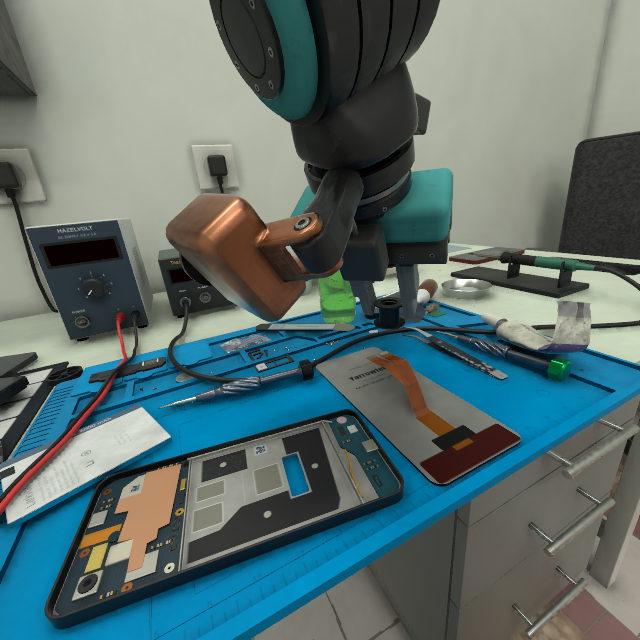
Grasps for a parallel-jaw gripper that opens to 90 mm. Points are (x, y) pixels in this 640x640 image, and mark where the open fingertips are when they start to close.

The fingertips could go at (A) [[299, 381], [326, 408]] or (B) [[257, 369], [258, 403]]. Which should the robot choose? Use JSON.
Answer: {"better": "B", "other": "misses"}

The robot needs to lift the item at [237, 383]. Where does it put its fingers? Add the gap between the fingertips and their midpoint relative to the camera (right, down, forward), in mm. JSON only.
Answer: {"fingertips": [[257, 371], [270, 396]], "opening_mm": 46, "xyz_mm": [-49, 55, 272]}

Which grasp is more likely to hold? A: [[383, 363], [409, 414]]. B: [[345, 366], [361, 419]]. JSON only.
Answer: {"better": "A", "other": "misses"}

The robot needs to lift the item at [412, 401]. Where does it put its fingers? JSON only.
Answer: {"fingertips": [[366, 370], [433, 403]]}

